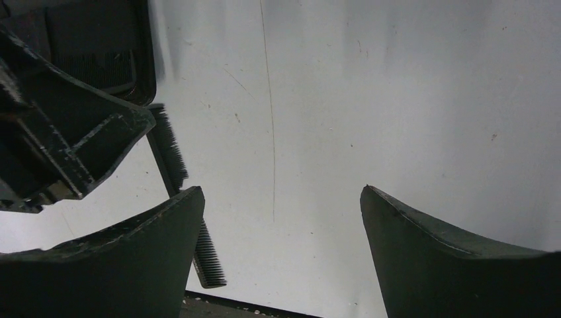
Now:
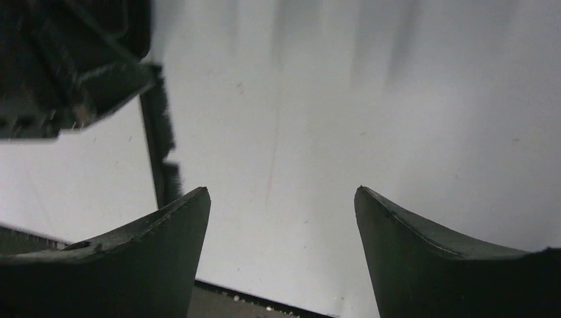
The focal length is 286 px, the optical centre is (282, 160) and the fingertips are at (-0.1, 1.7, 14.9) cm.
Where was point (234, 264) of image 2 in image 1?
[251, 279]
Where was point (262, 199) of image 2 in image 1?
[269, 215]
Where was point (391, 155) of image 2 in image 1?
[383, 160]
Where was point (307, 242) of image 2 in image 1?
[316, 252]
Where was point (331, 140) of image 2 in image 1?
[326, 152]
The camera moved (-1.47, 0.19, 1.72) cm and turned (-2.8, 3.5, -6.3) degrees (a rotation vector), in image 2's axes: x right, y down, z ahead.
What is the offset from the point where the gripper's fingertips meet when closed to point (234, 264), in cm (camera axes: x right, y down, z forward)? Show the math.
Match in image 1: (251, 279)
Lens distortion: small
Corrected for the turn = (251, 279) rotated by (2.8, -3.5, 6.3) degrees = (222, 259)
Shift in x = 222 - 234 = -12 px
Pixels from centre = 222 - 282 = -60 px
Depth = (focal length * move right - pixels from centre * move ahead) / shift = (286 * (-1.47) - (-60) * 1.72) / (-12) = (-420.42 - (-103.2)) / (-12) = -317.22 / (-12) = 26.4 cm
Right of the camera = (x - centre x) * depth / focal length = (234 - 282) * 26.4 / 286 = -4.4 cm
Down from the camera = (y - centre y) * depth / focal length = (264 - 160) * 26.4 / 286 = 9.6 cm
From the fingertips = (right, down, depth) - fingertips = (-4.4, 9.6, 26.4) - (-0.1, 1.7, 14.9) = (-4.3, 7.9, 11.5) cm
Is that point where the fingertips would close? no
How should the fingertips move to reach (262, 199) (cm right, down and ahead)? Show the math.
Match in image 1: (269, 215)
Lens distortion: small
Corrected for the turn = (269, 215) rotated by (2.8, -3.5, 6.3) degrees = (246, 198)
Shift in x = 246 - 262 = -16 px
Pixels from centre = 246 - 282 = -36 px
Depth = (focal length * move right - pixels from centre * move ahead) / shift = (286 * (-1.47) - (-36) * 1.72) / (-16) = (-420.42 - (-61.92)) / (-16) = -358.5 / (-16) = 22.4 cm
Right of the camera = (x - centre x) * depth / focal length = (262 - 282) * 22.4 / 286 = -1.6 cm
Down from the camera = (y - centre y) * depth / focal length = (199 - 160) * 22.4 / 286 = 3.1 cm
From the fingertips = (right, down, depth) - fingertips = (-1.6, 3.1, 22.4) - (-0.1, 1.7, 14.9) = (-1.5, 1.4, 7.5) cm
Is that point where the fingertips would close? no
